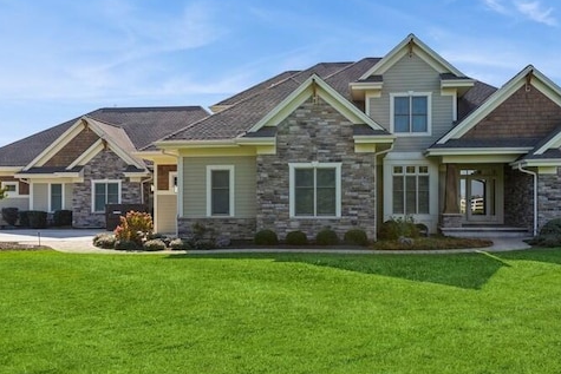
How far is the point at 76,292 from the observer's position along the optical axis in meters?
10.1

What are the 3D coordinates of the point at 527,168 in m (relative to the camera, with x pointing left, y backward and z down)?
(-8.78, -18.14, -0.67)

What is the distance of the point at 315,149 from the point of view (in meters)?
17.0

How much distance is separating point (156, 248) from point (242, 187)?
12.0 ft

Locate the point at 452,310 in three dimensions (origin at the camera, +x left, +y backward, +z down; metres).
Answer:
(-2.74, -8.25, 1.97)

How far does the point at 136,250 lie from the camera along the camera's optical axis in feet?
54.8

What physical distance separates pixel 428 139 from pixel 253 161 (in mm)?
7284

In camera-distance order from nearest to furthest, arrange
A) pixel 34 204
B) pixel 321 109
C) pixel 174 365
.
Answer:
pixel 174 365
pixel 321 109
pixel 34 204

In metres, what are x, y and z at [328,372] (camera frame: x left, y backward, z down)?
(-0.54, -5.87, 2.06)

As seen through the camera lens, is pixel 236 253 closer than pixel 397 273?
No

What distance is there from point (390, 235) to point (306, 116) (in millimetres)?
4937

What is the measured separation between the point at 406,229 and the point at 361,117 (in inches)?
160

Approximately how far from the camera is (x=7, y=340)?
731cm

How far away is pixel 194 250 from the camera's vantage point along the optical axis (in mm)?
16426

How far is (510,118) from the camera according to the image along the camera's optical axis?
1951 centimetres

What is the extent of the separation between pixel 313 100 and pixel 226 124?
12.4 ft

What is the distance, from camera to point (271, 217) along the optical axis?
17350 mm

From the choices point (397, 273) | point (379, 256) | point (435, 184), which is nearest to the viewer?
point (397, 273)

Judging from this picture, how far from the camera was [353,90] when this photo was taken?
20553mm

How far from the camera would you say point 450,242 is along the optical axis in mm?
16380

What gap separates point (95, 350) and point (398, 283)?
5865mm

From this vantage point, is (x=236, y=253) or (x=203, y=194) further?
(x=203, y=194)

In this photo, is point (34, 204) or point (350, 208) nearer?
point (350, 208)
